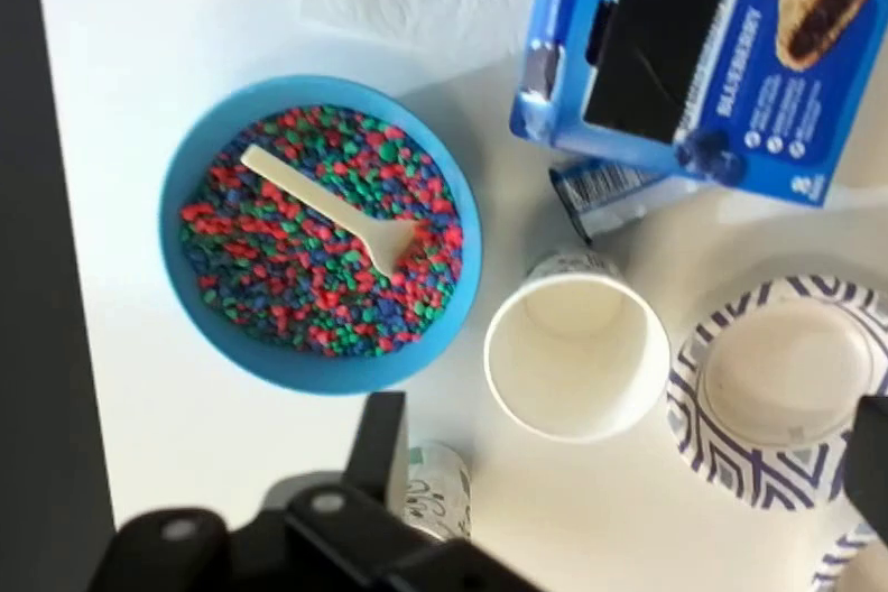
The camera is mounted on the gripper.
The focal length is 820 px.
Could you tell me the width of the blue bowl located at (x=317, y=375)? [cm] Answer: Somewhere near 17.5 centimeters.
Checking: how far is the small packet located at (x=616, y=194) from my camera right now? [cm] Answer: About 46.9 centimeters.
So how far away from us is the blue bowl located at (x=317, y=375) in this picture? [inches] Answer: 18.6 inches.
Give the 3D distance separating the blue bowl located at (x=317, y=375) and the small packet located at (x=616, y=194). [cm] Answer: Roughly 20.0 centimeters in a straight line.
